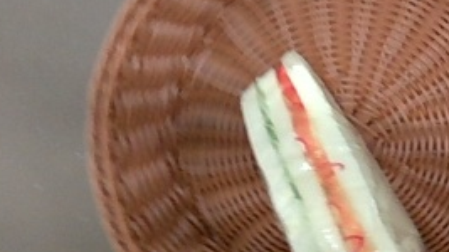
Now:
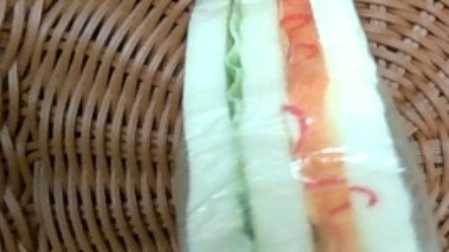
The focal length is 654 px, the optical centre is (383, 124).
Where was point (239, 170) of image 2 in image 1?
[286, 172]
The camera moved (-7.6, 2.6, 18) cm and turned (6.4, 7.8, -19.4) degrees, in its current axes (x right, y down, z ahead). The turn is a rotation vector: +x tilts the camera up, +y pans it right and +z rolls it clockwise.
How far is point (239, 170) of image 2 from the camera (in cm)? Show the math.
In image 1: (286, 172)
Lens distortion: small
Corrected for the turn = (286, 172) rotated by (-6.4, -7.8, 19.4) degrees = (169, 196)
Disparity in x = 169 - 239 = -70 px
Pixels from centre = 169 - 383 = -214 px
Depth = (focal length * move right - pixels from centre * move ahead) / disparity = (654 * (-7.6) - (-214) * 18) / (-70) = (-4970.4 - (-3852)) / (-70) = -1118.4 / (-70) = 16.0 cm
